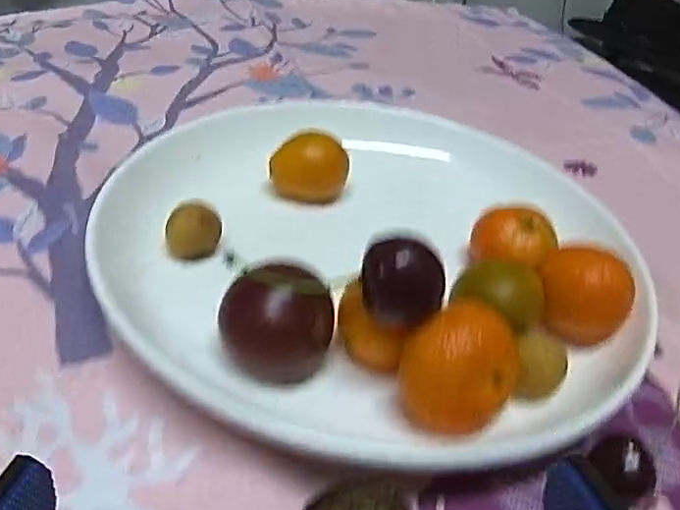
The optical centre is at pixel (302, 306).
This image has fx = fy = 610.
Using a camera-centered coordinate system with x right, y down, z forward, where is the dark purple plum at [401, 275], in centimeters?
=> (3.3, -0.6, 19.0)
